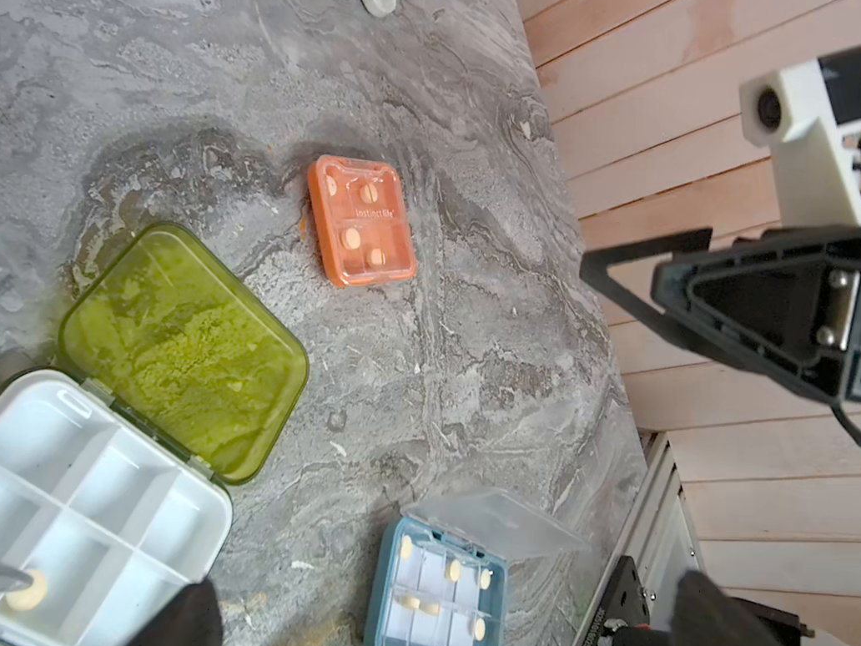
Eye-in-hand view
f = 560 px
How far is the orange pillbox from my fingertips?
About 24.7 cm.
